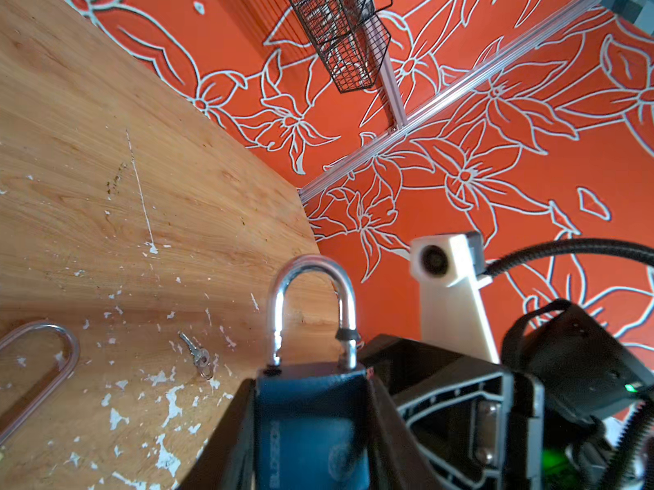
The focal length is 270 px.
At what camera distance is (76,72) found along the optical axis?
1.050 feet

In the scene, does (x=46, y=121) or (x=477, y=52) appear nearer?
(x=46, y=121)

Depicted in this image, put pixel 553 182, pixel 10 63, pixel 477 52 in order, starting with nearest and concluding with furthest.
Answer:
pixel 10 63 < pixel 553 182 < pixel 477 52

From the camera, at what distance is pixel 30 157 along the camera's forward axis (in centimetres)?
23.2

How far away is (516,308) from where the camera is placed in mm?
676

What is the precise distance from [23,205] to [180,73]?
42.5 cm

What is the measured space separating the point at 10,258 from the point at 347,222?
785 millimetres

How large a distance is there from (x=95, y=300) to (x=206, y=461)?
0.813 feet

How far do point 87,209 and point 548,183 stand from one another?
900 mm

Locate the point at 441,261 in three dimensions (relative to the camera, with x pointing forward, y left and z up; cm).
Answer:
(19.5, -7.7, -1.0)

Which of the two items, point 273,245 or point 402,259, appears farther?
point 402,259

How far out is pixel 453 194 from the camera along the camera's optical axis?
31.14 inches

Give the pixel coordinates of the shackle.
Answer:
(310, 272)

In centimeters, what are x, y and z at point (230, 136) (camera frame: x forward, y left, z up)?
(64.7, 23.5, 24.8)

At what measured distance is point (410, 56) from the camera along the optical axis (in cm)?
69.7

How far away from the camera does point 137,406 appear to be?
227 mm

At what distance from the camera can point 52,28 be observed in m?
0.32

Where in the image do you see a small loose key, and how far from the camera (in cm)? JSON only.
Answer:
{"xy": [198, 356], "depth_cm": 30.0}

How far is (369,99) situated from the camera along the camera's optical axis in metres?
0.77
